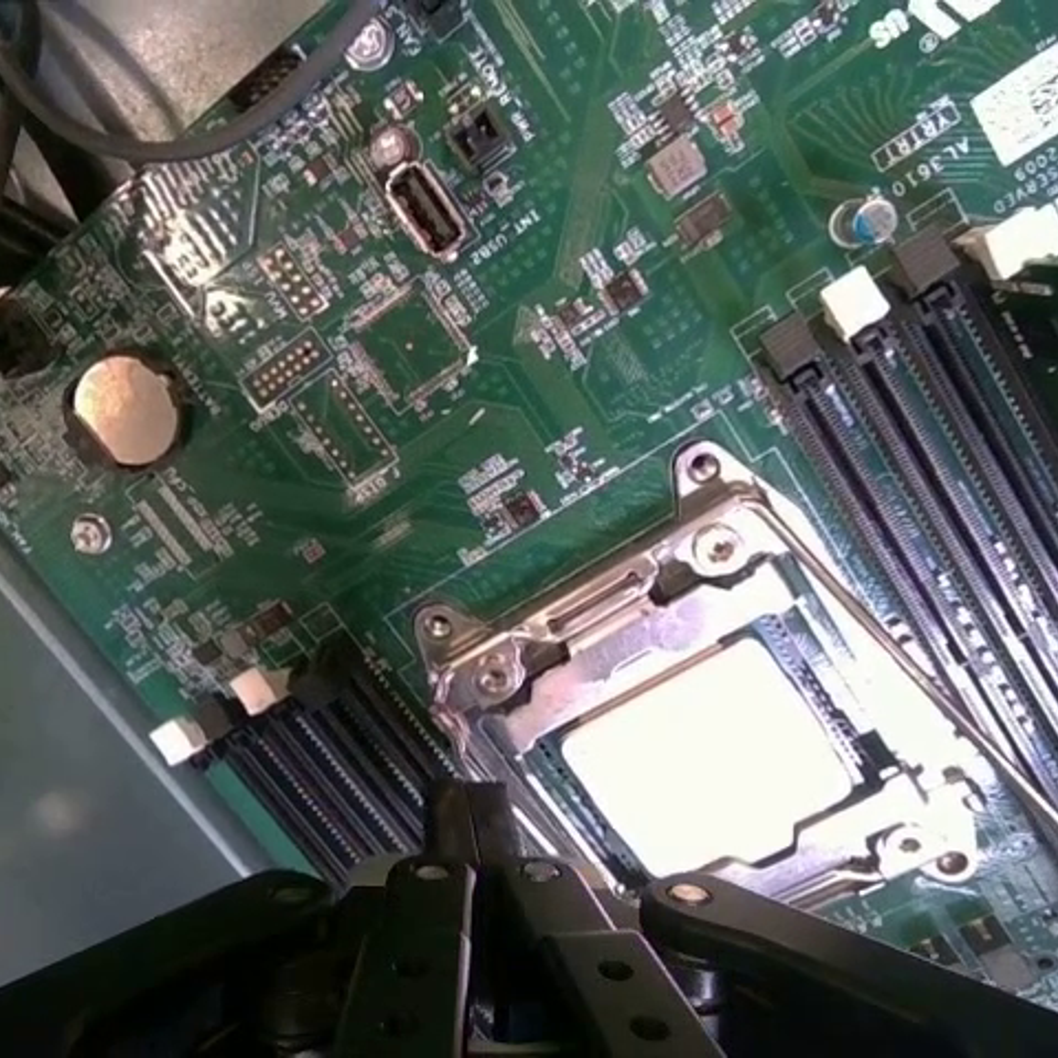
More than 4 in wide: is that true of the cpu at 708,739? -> No
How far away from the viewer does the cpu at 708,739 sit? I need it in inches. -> I'd estimate 6.3 in.
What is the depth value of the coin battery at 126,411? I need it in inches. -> About 6.2 in from the camera.
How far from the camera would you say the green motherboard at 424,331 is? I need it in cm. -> 15.0 cm from the camera.
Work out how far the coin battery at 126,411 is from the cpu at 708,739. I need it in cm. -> Just about 12.2 cm.
